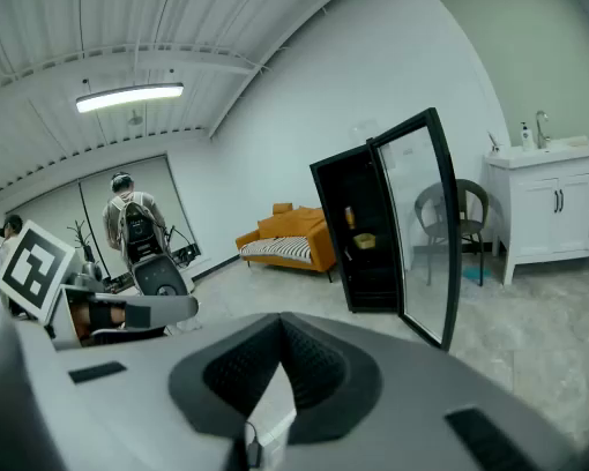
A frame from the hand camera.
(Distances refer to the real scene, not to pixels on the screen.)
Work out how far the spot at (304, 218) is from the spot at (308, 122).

1.09 m

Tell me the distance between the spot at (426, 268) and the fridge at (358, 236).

0.52 m

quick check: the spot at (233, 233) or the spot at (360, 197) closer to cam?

the spot at (360, 197)

